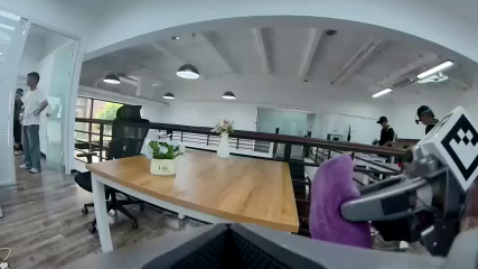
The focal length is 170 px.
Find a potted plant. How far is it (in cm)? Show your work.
Location: (162, 150)
Edge pixels: (144, 152), (175, 162)
Apparent size = √((175 - 144)² + (162 - 152)²) = 33 px
Real size ≈ 15.1 cm
Depth = focal length · real size / apparent size = 170 · 15.1 / 33 = 77.8 cm
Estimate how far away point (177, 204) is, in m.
0.549
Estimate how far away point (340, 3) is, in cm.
117.0
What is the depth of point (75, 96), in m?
2.385
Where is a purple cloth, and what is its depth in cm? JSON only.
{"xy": [334, 187], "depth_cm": 17.7}
